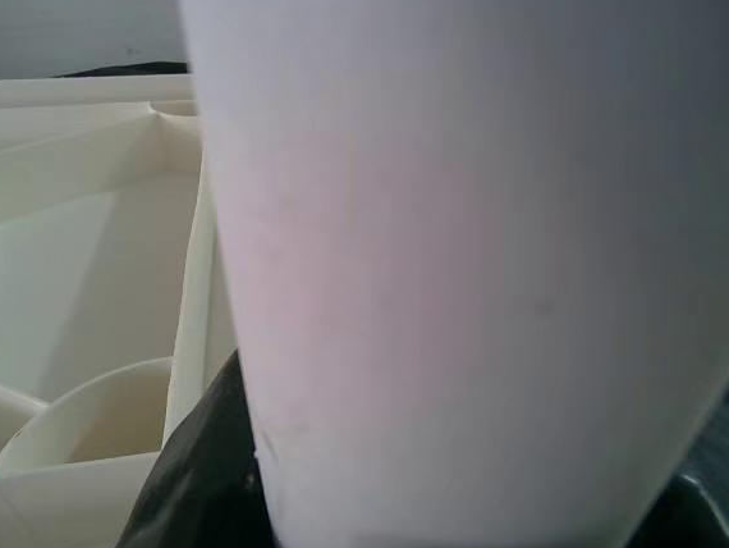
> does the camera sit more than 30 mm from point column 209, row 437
yes
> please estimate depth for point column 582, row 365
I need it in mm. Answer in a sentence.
The depth at point column 582, row 365 is 52 mm.
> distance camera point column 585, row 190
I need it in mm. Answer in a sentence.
Along the camera's viewing axis, point column 585, row 190 is 45 mm out.
